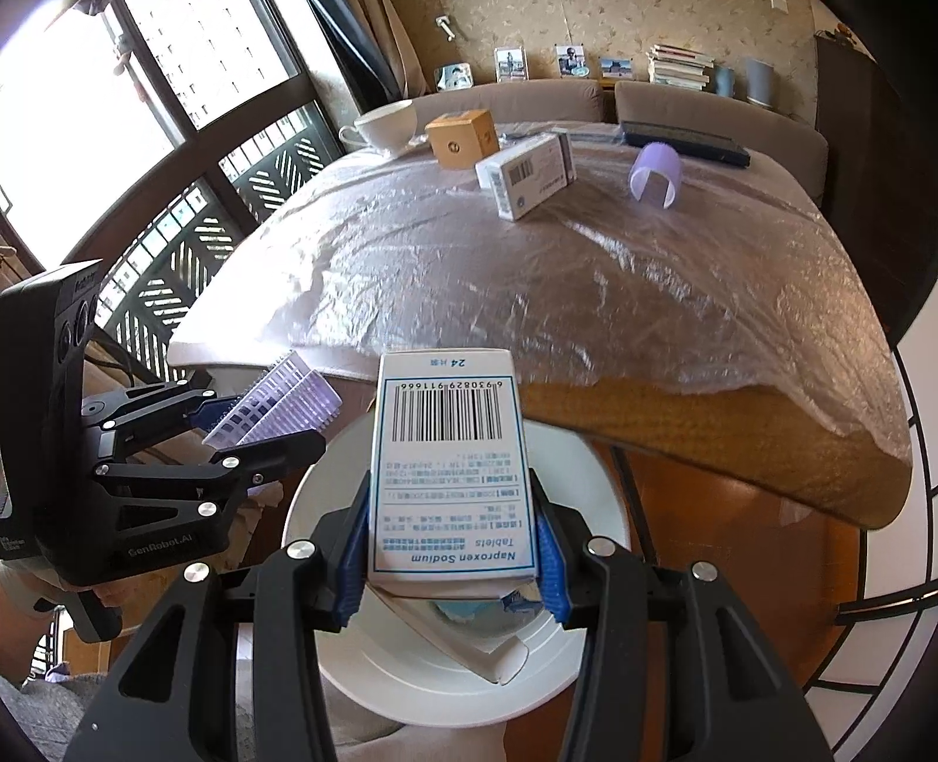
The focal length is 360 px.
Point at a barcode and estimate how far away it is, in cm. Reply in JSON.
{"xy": [425, 414], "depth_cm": 10.9}
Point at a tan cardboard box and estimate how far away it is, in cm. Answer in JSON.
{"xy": [464, 138], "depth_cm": 29.9}
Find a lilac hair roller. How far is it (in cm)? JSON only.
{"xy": [659, 160], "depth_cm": 20.7}
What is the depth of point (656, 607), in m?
0.061
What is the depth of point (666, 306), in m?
0.175
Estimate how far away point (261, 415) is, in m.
0.162
